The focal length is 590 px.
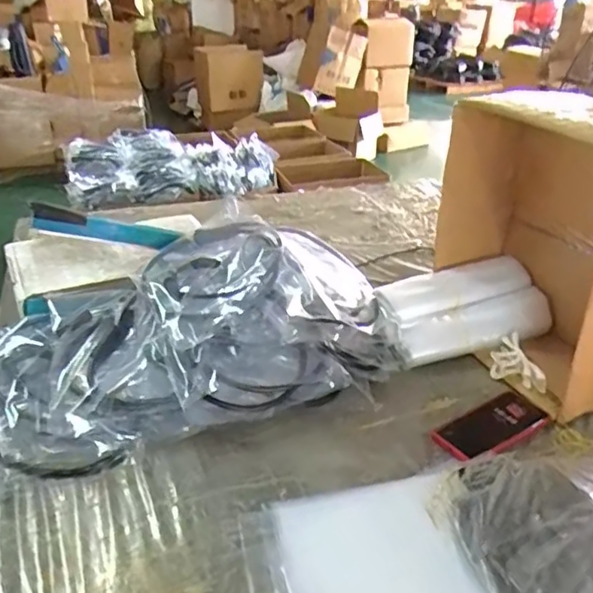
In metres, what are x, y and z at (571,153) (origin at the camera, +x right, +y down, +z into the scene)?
(0.484, -0.251, 1.042)

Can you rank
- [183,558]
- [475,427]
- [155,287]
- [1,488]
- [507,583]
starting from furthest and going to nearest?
[155,287] > [475,427] > [1,488] > [183,558] > [507,583]

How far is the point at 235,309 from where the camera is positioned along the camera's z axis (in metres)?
0.872

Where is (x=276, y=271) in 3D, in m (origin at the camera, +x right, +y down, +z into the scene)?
(-0.031, -0.039, 0.913)

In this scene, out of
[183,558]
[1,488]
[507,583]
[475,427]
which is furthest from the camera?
[475,427]

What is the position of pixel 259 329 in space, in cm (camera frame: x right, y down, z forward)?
(-5.5, 4.8, 86.9)

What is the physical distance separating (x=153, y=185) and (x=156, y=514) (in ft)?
5.846

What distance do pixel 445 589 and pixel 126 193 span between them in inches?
78.50

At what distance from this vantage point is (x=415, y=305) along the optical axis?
39.83 inches

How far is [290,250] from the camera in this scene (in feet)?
3.086

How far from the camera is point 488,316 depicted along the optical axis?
0.997 metres

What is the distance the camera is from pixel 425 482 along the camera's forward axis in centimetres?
73.3

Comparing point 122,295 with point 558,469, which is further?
point 122,295

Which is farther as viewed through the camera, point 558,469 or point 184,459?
point 184,459

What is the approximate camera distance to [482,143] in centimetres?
98.8

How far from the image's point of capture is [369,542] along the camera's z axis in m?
0.663

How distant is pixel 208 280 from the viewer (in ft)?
3.104

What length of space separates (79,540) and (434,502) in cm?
40.0

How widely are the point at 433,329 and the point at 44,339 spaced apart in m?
0.619

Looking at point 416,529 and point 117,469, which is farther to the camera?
point 117,469

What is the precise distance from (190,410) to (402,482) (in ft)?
0.979

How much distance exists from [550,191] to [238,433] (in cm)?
71.3

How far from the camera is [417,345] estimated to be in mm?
966
